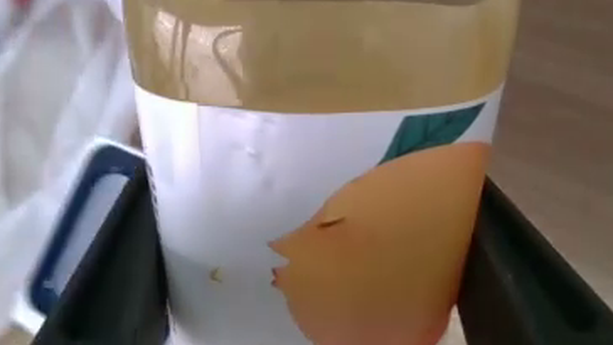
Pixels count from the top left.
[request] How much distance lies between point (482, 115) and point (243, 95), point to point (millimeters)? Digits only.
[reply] 35
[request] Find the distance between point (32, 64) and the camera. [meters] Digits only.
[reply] 0.37
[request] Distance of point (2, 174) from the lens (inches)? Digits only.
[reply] 13
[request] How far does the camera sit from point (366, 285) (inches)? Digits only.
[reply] 3
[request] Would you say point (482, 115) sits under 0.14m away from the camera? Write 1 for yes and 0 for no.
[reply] 1
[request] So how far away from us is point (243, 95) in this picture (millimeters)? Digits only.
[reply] 72
